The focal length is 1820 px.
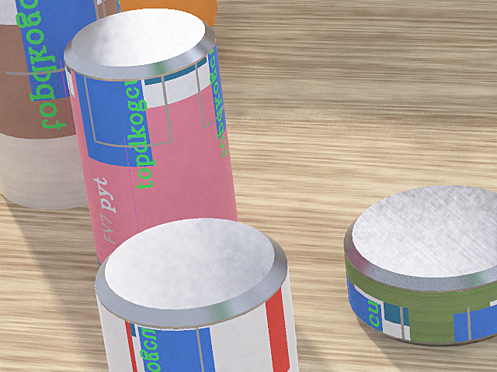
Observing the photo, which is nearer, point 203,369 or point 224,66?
point 203,369

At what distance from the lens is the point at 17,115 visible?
88.5cm

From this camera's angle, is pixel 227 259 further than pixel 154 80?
No

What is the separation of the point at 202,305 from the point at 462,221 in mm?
226

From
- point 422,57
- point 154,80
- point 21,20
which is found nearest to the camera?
point 154,80

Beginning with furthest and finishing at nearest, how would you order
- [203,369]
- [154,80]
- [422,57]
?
[422,57]
[154,80]
[203,369]

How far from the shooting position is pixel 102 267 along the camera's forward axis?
623 millimetres

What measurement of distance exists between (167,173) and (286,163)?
0.510 feet

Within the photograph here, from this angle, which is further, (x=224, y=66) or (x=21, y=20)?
(x=224, y=66)

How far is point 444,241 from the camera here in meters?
0.778

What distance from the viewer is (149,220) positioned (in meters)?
0.790

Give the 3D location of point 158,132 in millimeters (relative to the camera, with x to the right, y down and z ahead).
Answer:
(-38, -23, 770)

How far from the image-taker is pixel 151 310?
23.43 inches

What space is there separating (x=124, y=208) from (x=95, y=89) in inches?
2.27

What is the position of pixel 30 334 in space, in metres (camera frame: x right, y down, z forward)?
(-0.097, 0.066, 0.812)

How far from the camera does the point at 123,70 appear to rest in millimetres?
758

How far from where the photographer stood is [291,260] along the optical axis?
0.843m

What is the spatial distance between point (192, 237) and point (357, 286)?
0.163 meters

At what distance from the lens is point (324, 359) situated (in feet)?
2.532

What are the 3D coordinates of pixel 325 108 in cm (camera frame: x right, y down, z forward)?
(4.1, -4.2, 97.4)

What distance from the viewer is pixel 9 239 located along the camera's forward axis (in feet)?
2.909

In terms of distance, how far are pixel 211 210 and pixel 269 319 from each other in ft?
0.652

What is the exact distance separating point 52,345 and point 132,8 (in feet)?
0.886
